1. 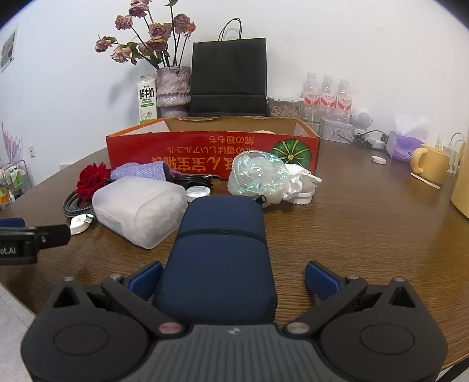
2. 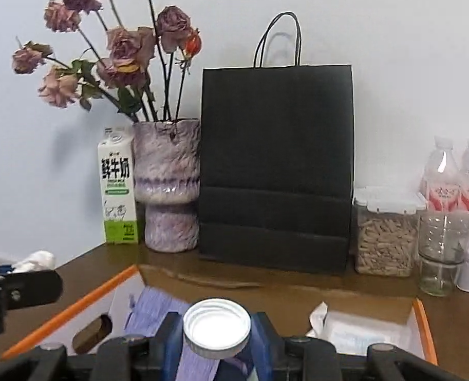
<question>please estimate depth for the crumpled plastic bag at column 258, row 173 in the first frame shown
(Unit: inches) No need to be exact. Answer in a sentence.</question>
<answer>The camera depth at the crumpled plastic bag at column 258, row 173 in the first frame shown is 8 in.</answer>
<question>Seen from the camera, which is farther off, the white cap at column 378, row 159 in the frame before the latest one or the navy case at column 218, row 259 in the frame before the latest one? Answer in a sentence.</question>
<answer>Of the white cap at column 378, row 159 in the frame before the latest one and the navy case at column 218, row 259 in the frame before the latest one, the more remote from the camera is the white cap.</answer>
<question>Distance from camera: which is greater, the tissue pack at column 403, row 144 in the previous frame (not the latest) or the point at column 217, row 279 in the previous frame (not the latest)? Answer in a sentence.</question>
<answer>Looking at the tissue pack at column 403, row 144 in the previous frame (not the latest) and the point at column 217, row 279 in the previous frame (not the latest), the one further back is the tissue pack at column 403, row 144 in the previous frame (not the latest).</answer>
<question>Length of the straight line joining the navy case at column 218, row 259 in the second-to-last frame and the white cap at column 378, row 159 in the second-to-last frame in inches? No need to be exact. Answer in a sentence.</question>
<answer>The distance of the navy case at column 218, row 259 in the second-to-last frame from the white cap at column 378, row 159 in the second-to-last frame is about 20 in.</answer>
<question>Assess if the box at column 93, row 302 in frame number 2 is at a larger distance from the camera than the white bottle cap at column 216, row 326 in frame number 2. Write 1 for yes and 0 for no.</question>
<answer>1</answer>
